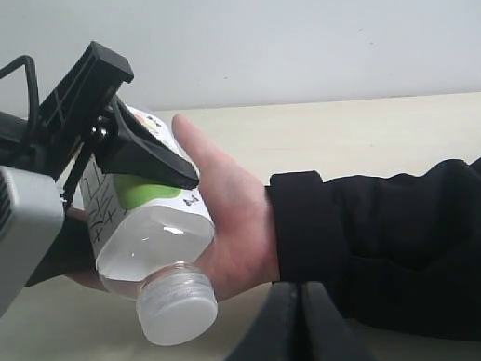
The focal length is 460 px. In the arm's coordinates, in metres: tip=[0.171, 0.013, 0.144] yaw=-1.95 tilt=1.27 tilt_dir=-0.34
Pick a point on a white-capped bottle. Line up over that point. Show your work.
White-capped bottle: pixel (153, 238)
Where the gripper would land: below the image
Offset right in the image ≈ -0.080 m
Offset up in the image ≈ 0.097 m
Image right, in the arm's axes = (cos(yaw), sin(yaw)) = (cos(-1.95), sin(-1.95)) = (-0.370, -0.929)
Image up, in the arm's axes = (-sin(yaw), cos(yaw)) = (0.929, -0.370)
Move = offset right · image right + offset up · image up = -0.080 · (-0.370, -0.929) + 0.097 · (0.929, -0.370) = (0.120, 0.038) m
Target = tip + move = (0.171, 0.013) + (0.120, 0.038) = (0.291, 0.051) m
Length of the move = √(0.120² + 0.038²) = 0.126 m
Lined up to begin with (within 0.02 m)? 0.126 ≥ 0.02, so no
